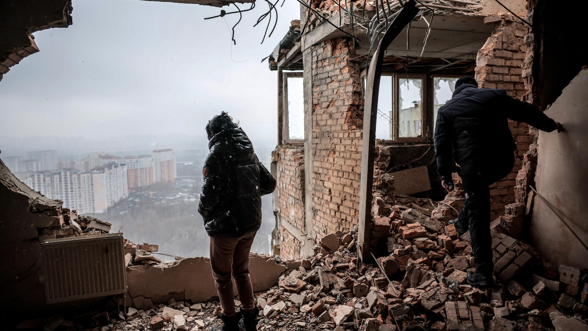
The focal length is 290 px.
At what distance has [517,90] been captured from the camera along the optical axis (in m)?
4.13

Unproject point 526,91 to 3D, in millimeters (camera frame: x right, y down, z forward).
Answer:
(2585, -825, 3174)

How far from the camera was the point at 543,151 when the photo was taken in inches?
106

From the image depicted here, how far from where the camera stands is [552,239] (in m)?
2.55

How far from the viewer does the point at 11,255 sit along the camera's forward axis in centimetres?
254

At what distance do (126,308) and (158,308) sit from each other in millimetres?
291

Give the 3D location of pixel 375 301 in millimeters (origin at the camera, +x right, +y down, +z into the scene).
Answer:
(697, 1161, 2434)

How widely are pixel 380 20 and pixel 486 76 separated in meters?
1.69

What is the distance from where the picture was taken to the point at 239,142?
2.23 meters

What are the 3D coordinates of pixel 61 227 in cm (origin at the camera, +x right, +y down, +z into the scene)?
(-219, 58, 269)

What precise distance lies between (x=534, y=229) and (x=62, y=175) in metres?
12.7

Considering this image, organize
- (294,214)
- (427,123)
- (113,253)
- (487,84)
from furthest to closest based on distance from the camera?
1. (427,123)
2. (294,214)
3. (487,84)
4. (113,253)

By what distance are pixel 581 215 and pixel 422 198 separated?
4.95 m

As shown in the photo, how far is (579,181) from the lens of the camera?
2285mm

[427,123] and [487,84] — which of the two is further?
[427,123]

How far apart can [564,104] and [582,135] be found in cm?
35

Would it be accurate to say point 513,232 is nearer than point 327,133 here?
Yes

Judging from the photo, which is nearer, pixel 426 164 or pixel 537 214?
pixel 537 214

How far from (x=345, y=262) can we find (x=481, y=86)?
3113 millimetres

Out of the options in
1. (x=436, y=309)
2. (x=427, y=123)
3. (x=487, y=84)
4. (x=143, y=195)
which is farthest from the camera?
(x=143, y=195)

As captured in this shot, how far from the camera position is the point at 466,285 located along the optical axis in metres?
2.42

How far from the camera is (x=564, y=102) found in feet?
8.08

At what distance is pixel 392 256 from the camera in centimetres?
297
